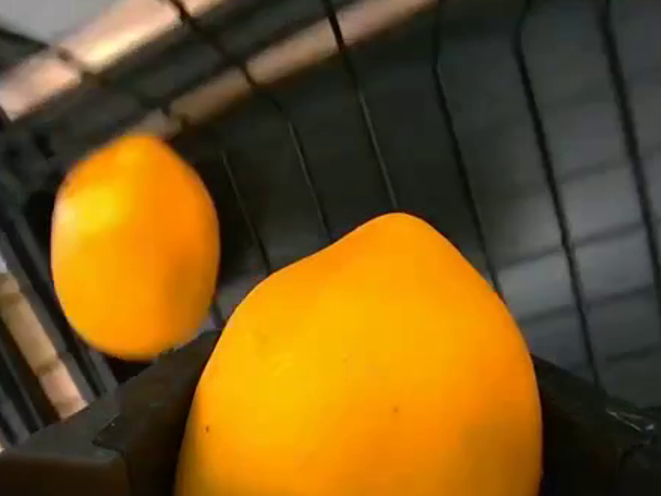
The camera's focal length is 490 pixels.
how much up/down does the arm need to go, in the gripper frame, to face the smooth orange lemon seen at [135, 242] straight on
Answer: up: 0.009 meters
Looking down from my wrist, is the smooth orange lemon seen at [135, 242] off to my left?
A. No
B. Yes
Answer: B
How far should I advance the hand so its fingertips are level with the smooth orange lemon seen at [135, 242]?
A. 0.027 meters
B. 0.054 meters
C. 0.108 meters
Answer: B
